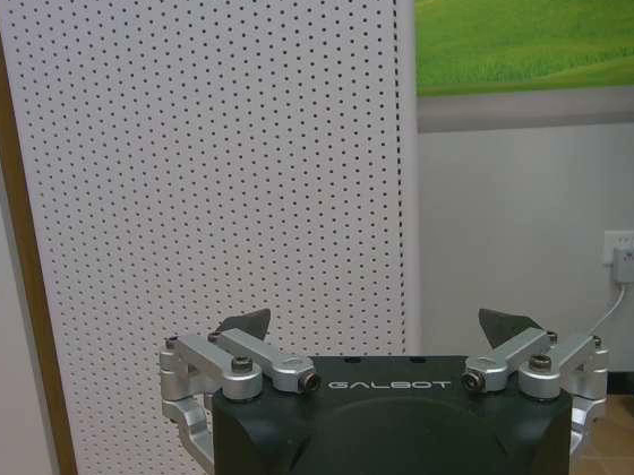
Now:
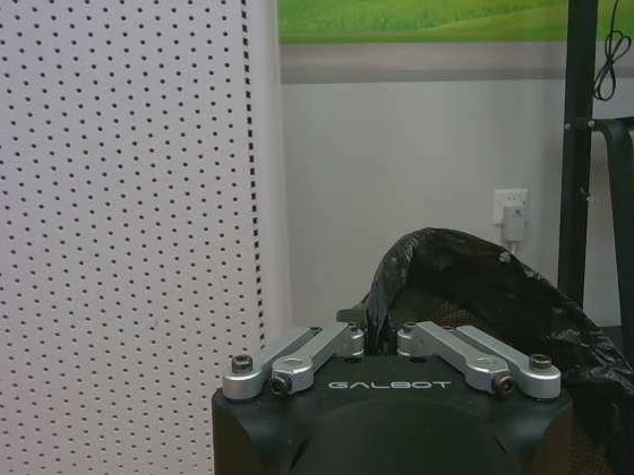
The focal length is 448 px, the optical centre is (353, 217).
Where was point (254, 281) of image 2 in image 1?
[397, 347]
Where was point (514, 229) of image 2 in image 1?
[625, 271]
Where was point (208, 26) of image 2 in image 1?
[367, 143]
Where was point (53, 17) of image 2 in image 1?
[249, 140]
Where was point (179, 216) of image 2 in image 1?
[339, 294]
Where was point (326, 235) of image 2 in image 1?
[436, 270]
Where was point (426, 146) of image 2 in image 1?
[535, 189]
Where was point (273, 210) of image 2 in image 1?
[414, 289]
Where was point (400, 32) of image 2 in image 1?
[512, 81]
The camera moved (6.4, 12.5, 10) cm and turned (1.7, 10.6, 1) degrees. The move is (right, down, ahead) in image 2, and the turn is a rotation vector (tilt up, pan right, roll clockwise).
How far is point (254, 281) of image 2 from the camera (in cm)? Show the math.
In image 1: (397, 347)
Lens distortion: small
Corrected for the turn = (397, 347) rotated by (-1.7, -10.6, -1) degrees = (316, 361)
Disparity in y = 361 - 281 = 80 px
Pixels from centre = 361 - 217 = 144 px
Depth = (focal length * move down - pixels from centre * move ahead) / disparity = (448 * 12.5 - 144 * 10) / 80 = (5600 - 1440) / 80 = 4160 / 80 = 52.0 cm
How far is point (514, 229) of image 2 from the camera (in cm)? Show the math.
In image 1: (625, 271)
Lens distortion: small
Corrected for the turn = (625, 271) rotated by (-1.7, -10.6, -1) degrees = (524, 276)
Disparity in y = 276 - 229 = 47 px
Pixels from centre = 276 - 217 = 59 px
Depth = (focal length * move down - pixels from centre * move ahead) / disparity = (448 * 12.5 - 59 * 10) / 47 = (5600 - 590) / 47 = 5010 / 47 = 106.6 cm
